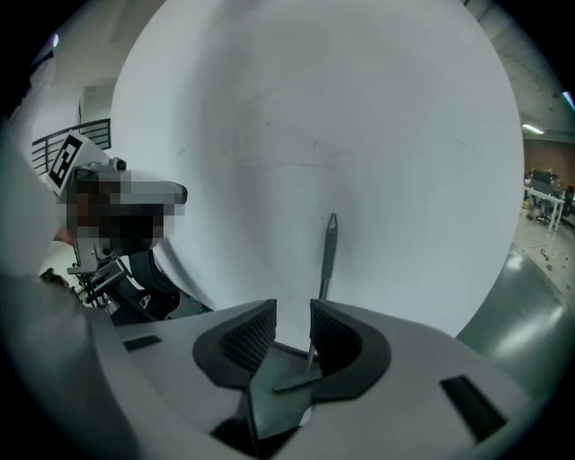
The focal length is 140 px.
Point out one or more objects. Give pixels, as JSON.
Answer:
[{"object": "handle", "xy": [329, 247]}]

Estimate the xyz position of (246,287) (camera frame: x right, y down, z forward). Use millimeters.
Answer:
(-156, 195, 442)

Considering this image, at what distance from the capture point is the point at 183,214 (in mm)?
444

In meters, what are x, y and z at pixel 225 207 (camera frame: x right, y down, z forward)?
(-0.173, -0.065, 0.332)

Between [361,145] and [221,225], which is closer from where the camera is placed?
[361,145]

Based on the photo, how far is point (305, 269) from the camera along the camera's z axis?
0.301m

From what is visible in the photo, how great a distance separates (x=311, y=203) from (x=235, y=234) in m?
0.230

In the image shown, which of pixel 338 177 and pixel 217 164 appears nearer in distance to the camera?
pixel 338 177

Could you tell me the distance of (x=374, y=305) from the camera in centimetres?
26.2

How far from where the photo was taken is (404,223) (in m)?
0.176

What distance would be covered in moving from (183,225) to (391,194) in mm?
666

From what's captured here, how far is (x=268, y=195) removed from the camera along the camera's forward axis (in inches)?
10.25

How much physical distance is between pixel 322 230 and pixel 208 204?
12.99 inches

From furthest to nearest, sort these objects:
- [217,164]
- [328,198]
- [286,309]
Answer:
[286,309] > [217,164] > [328,198]

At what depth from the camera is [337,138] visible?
0.169 meters

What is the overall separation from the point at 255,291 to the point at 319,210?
35.3cm

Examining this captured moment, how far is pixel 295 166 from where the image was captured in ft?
0.702

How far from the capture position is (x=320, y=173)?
0.665 ft
